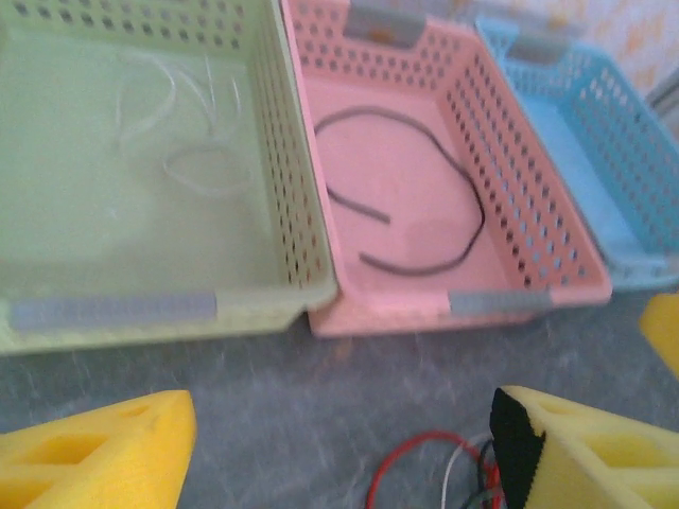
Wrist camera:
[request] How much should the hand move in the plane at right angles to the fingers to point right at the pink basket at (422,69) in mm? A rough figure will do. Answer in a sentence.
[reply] Relative to where the gripper currently aims, the pink basket at (422,69) lies 85 mm right and 58 mm up.
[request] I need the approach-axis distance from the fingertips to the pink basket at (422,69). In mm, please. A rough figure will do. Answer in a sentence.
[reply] To be level with the pink basket at (422,69), the gripper must still advance 408 mm.
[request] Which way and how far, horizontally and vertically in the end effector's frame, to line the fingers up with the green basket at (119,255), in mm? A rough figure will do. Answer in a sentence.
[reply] To center the green basket at (119,255) on the tool axis, the gripper moves 144 mm left and 45 mm down.
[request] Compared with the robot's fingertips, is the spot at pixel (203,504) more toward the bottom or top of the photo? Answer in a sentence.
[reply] The spot at pixel (203,504) is nearer the bottom of the photo than the robot's fingertips.
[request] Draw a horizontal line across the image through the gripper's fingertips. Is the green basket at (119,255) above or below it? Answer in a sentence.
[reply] In the image, the green basket at (119,255) is above the gripper's fingertips.
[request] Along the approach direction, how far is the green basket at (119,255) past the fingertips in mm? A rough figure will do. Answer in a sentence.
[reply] The approach-axis offset between the TCP and the green basket at (119,255) is 172 mm.
